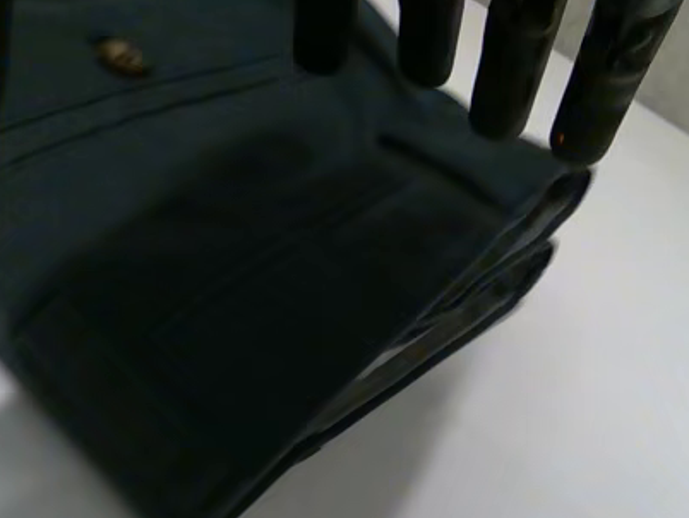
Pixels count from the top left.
Which is closer: the point at (607, 403), the point at (623, 301)?
Answer:
point at (607, 403)
What's the distance to the point at (688, 69) from the camera position? In inches, please. Just the number.
Answer:
25.0
Under 4in from the camera, the point at (127, 510)? True or false?
Answer:
false
